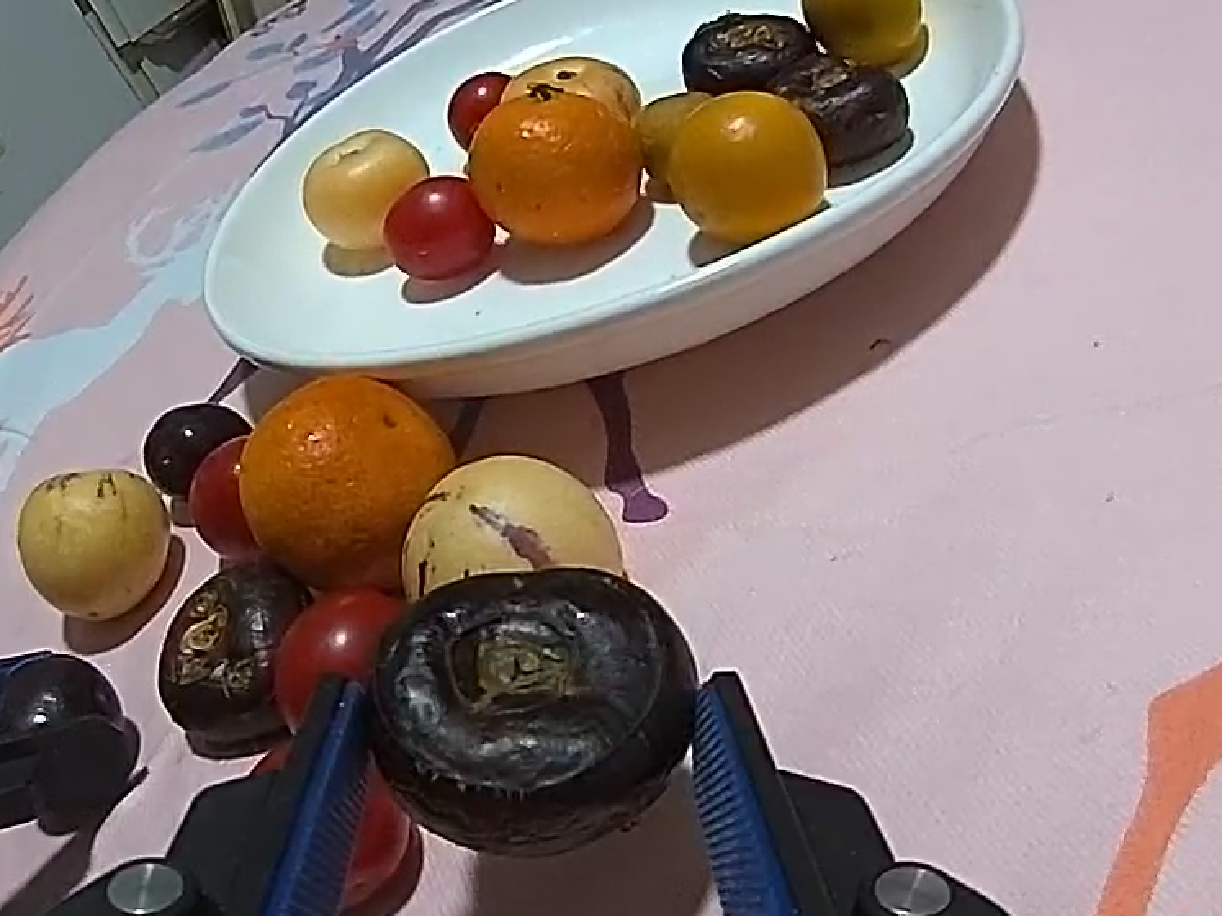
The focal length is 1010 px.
Estimate the dark chestnut seen at (530,700)'s real width, not how big it looks in the image.
~3.8 centimetres.

Please estimate how far the white plate seen at (530,331) lies from the red tomato seen at (440,228).
~8.9 centimetres.

Do you think the dark chestnut seen at (530,700) or the white plate is closer to the camera?
The dark chestnut.

